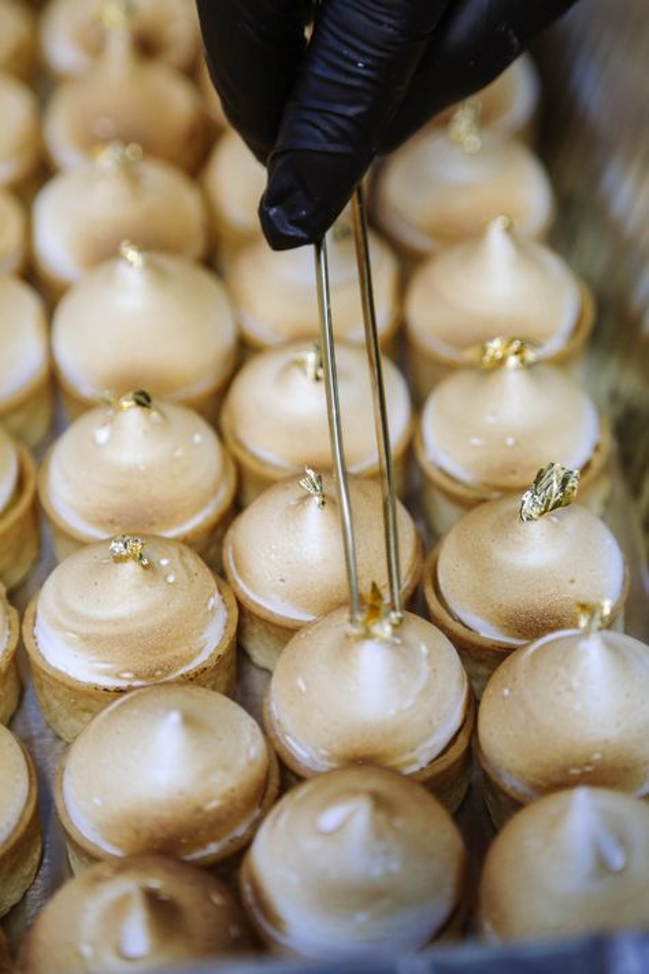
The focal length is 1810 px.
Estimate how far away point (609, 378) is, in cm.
49.6
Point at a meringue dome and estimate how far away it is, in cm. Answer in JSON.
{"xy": [355, 867], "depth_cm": 32.9}
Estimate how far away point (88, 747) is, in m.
0.364
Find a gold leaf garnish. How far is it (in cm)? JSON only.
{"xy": [503, 354], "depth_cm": 42.7}
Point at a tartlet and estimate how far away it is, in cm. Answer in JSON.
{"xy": [522, 571], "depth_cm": 39.0}
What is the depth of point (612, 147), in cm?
52.1
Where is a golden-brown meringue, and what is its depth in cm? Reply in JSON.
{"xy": [164, 777], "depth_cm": 35.3}
